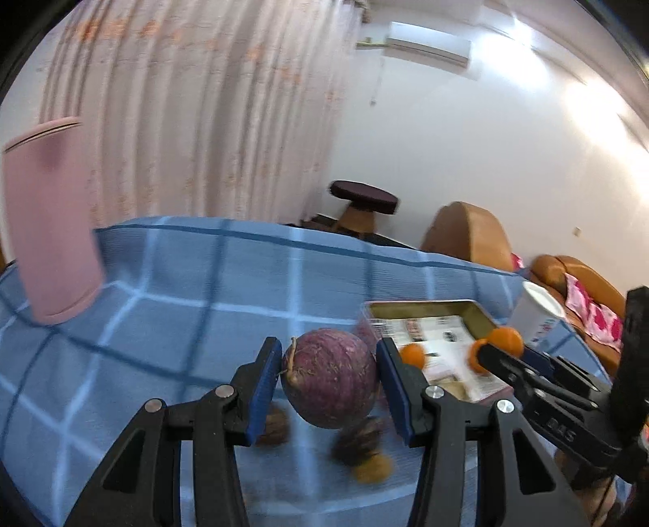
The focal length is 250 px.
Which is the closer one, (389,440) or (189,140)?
(389,440)

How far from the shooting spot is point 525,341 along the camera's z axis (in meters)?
0.301

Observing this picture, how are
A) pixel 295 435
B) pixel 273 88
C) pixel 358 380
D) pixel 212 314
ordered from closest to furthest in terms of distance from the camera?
pixel 358 380 < pixel 295 435 < pixel 212 314 < pixel 273 88

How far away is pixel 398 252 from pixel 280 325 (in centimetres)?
21.8

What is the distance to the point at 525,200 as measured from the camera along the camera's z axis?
183.7cm

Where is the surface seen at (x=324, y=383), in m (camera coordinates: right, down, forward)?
(-0.001, 0.042, 0.094)

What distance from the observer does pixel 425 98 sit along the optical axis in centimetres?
178.3

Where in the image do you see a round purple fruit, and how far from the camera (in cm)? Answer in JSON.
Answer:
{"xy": [329, 377], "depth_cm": 9.5}

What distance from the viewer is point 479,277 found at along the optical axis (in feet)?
1.295

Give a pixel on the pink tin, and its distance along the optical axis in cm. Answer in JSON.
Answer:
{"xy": [471, 310], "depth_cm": 33.0}

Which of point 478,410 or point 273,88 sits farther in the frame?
point 273,88

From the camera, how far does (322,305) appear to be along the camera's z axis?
0.310 metres

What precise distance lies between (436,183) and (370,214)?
31.72 inches

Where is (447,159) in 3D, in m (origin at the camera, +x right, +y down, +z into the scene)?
(1.160, -1.154, 2.011)

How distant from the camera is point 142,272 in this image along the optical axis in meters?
0.267

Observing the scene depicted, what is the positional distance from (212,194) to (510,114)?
2.661 metres

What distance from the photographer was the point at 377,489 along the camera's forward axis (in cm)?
13.6

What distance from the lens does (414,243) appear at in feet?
8.288

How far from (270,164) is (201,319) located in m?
1.563
